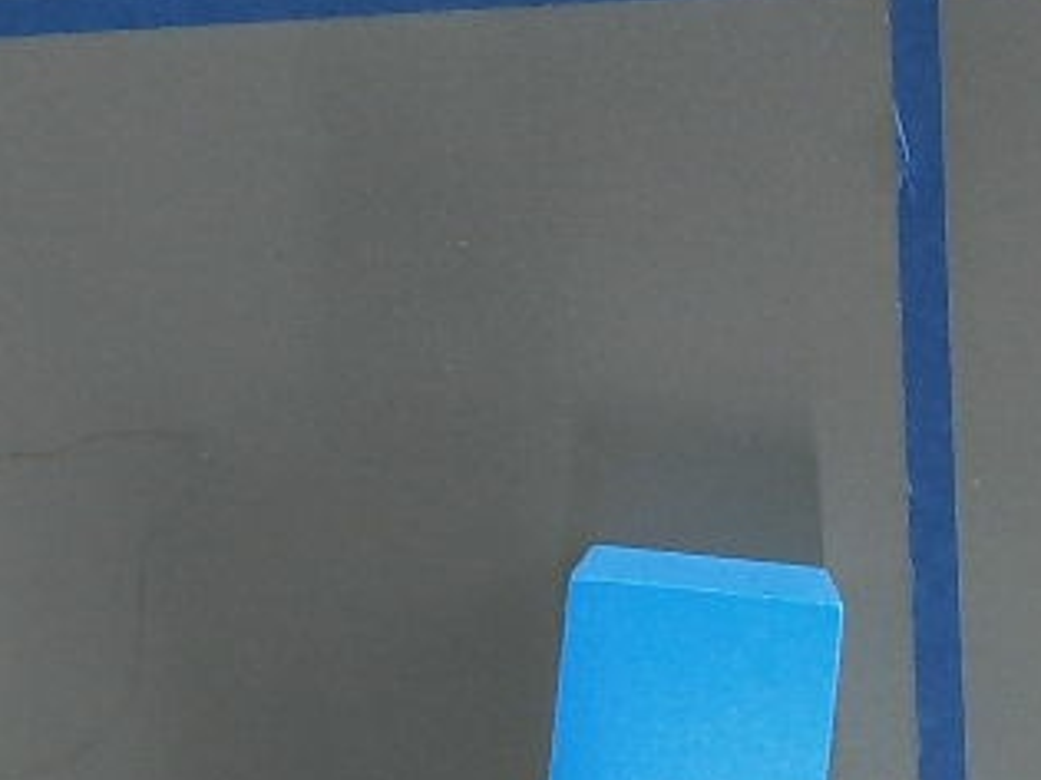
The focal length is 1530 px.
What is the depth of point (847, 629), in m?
0.33
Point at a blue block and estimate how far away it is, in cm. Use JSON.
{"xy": [698, 659], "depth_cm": 27.8}
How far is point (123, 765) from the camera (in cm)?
33.2
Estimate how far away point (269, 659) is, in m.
0.33
